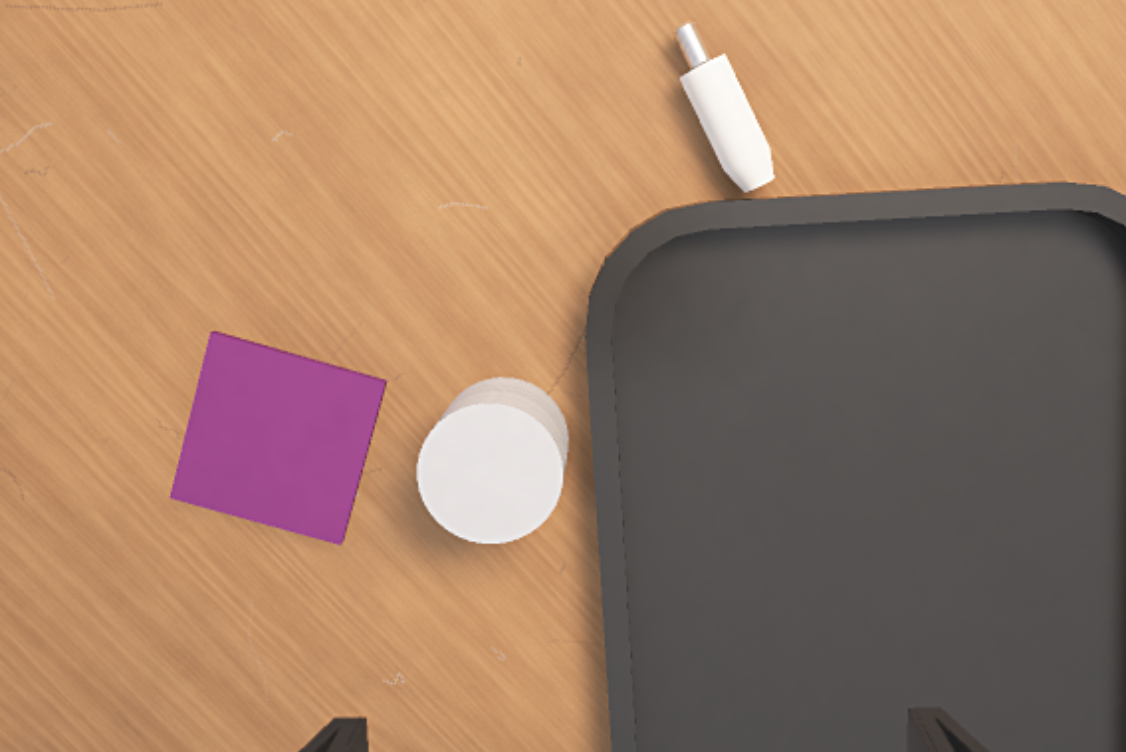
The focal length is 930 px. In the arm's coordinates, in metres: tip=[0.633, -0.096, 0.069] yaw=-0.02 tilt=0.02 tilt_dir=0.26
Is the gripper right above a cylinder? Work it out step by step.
Cylinder: at (494, 461)
Spot straight below the gripper: (623, 424)
Error right in the image ≈ -0.030 m
Error up in the image ≈ -0.002 m
Image right, in the arm's axes = (cos(yaw), sin(yaw)) = (cos(-0.02), sin(-0.02)) = (1.000, -0.020)
Image up, in the arm's axes = (-sin(yaw), cos(yaw)) = (0.020, 1.000)
Move = error right × image right + error up × image up = -0.030 × (1.000, -0.020) + (-0.002) × (0.020, 1.000) = (-0.030, -0.001) m
New position = tip + move = (0.633, -0.096) + (-0.030, -0.001) = (0.603, -0.097) m
Length of the move = √((-0.030)² + (-0.001)²) = 0.030 m
Lined up (within 0.02 m)? 0.030 ≥ 0.02, so no
